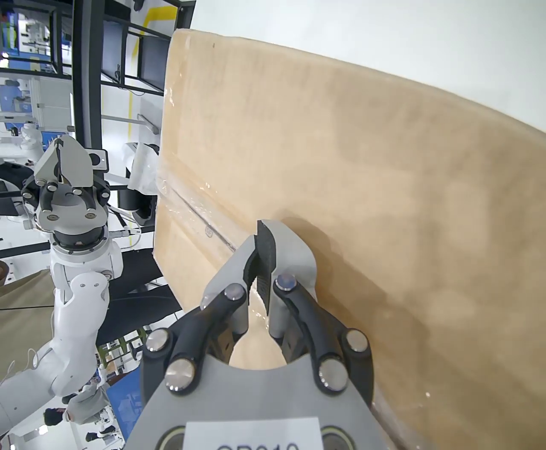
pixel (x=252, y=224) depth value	154mm
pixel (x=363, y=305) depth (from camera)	109mm
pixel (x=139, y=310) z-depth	788mm
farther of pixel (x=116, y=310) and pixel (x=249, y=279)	pixel (x=116, y=310)
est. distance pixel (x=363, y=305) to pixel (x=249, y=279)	64mm
